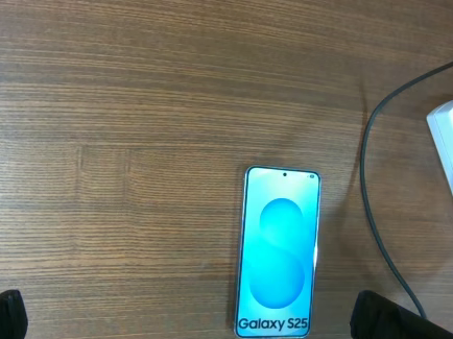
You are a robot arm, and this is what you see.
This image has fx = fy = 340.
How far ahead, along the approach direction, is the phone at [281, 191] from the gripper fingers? ~190 millimeters
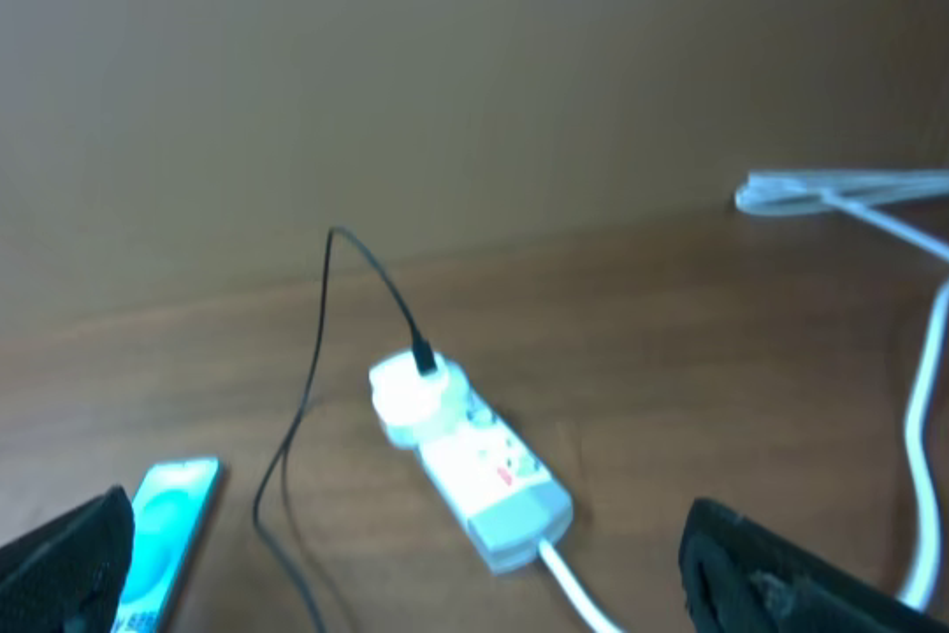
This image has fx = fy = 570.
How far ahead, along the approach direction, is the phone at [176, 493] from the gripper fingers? ~273 millimeters
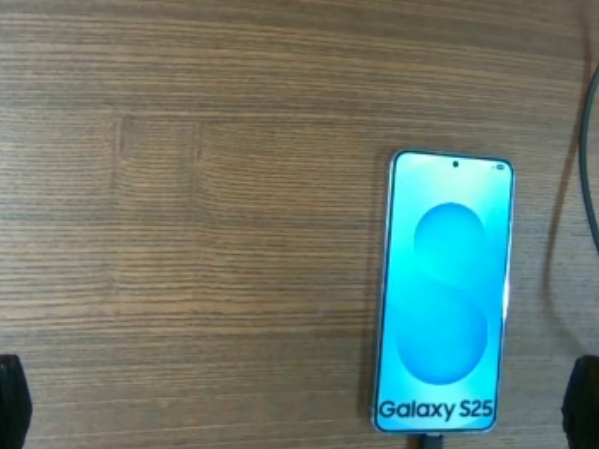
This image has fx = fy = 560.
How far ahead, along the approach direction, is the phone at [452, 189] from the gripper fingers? ~191 millimeters
